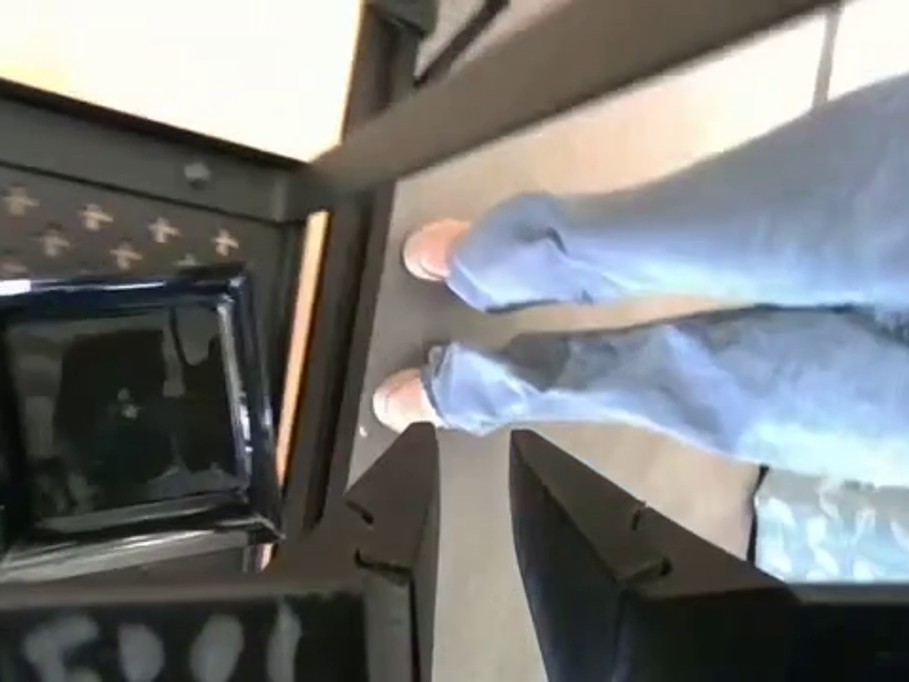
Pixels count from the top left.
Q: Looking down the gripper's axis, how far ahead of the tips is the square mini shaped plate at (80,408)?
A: 3.8 centimetres.
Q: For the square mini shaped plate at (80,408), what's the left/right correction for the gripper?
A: 9.5 centimetres left.
